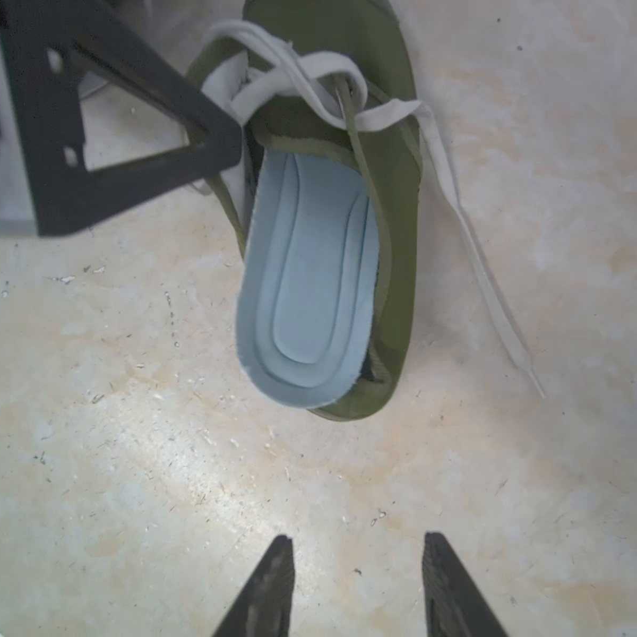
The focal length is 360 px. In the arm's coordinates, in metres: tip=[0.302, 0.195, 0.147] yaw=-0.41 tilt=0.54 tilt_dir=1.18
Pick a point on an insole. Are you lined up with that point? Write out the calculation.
Insole: at (315, 287)
Where the gripper would land: (365, 436)
Error right in the image ~ -0.023 m
Error up in the image ~ 0.076 m
Image right, in the arm's axes = (cos(yaw), sin(yaw)) = (cos(-0.41), sin(-0.41)) = (0.917, -0.399)
Image up, in the arm's axes = (-sin(yaw), cos(yaw)) = (0.399, 0.917)
Move = error right * image right + error up * image up = -0.023 * (0.917, -0.399) + 0.076 * (0.399, 0.917) = (0.009, 0.079) m
New position = tip + move = (0.302, 0.195) + (0.009, 0.079) = (0.311, 0.274) m
Length of the move = sqrt(0.009**2 + 0.079**2) = 0.080 m
Lined up (within 0.02 m)? 0.080 >= 0.02, so no
